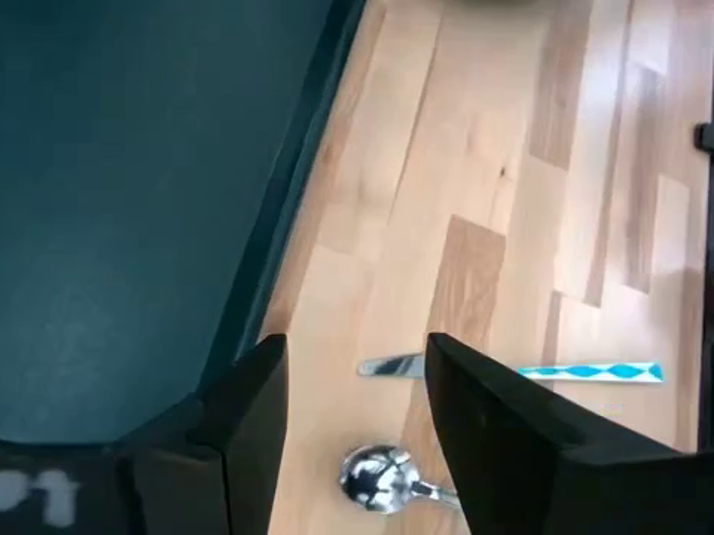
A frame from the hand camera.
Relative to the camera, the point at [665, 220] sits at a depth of 41.7cm.
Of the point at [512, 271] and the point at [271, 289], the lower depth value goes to the point at [271, 289].
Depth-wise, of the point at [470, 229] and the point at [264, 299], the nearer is the point at [264, 299].
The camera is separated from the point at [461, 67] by 38.2cm.
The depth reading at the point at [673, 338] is 39.0cm.
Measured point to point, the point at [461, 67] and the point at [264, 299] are 24.3cm apart.
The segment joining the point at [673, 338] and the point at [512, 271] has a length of 14.8cm.
